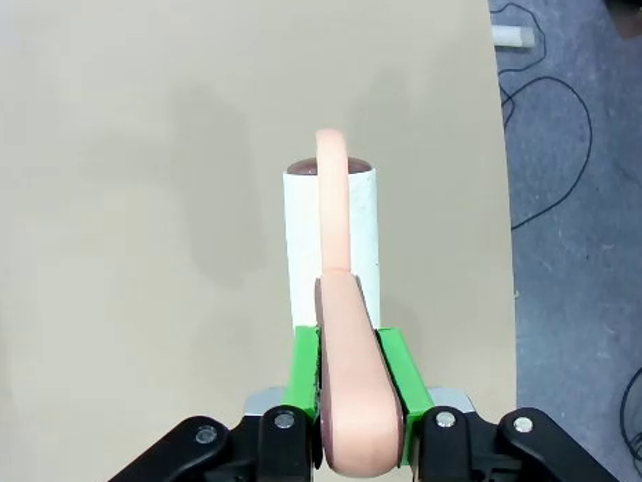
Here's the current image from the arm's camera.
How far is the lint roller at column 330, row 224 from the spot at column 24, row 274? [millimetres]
326 millimetres.
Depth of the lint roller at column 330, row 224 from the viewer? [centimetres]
18.3 centimetres.
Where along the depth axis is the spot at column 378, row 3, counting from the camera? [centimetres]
37.1 centimetres.
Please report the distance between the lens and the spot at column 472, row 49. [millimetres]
372 millimetres.
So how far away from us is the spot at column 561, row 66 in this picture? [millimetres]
1284 millimetres.
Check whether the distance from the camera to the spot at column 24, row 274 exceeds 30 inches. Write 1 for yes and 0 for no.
0
